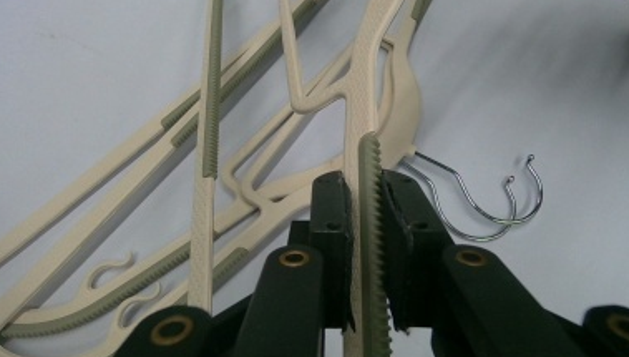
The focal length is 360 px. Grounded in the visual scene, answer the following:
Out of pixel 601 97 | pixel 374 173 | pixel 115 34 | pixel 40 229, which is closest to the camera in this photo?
pixel 374 173

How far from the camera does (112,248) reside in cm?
19.8

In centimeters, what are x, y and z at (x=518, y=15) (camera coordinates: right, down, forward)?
(16.0, -12.7, 27.6)

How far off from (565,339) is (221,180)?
0.626ft

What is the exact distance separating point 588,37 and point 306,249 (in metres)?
0.308

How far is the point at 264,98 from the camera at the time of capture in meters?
0.242

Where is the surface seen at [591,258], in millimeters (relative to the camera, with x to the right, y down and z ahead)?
(154, 44, 193)

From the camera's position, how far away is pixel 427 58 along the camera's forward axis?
10.13 inches

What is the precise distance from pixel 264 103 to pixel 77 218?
0.128 metres

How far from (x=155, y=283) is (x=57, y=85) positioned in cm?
15.9

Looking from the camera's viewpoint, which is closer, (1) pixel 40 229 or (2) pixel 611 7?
(1) pixel 40 229

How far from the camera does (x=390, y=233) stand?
8.2 cm

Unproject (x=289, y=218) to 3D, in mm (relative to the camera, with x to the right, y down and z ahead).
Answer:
(-14, 23, 205)

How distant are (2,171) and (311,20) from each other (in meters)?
0.224

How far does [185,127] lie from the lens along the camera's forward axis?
0.755ft

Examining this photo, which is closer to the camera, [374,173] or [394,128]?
[374,173]

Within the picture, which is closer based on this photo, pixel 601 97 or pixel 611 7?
pixel 601 97

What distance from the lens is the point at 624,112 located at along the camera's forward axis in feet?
0.770

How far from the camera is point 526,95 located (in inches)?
9.52

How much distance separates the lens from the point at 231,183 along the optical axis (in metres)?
0.214

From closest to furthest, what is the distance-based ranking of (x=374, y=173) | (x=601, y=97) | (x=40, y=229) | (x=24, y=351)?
(x=374, y=173), (x=24, y=351), (x=40, y=229), (x=601, y=97)

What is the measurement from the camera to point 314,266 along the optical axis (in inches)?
2.68

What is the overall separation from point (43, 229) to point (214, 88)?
128 mm
